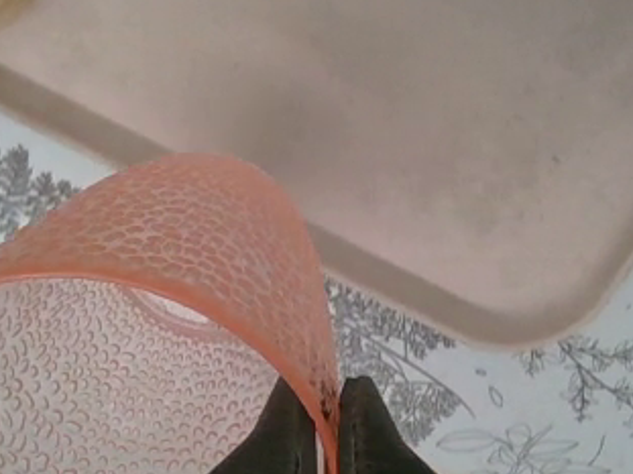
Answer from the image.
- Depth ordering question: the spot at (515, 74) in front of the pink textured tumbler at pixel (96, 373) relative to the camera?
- nope
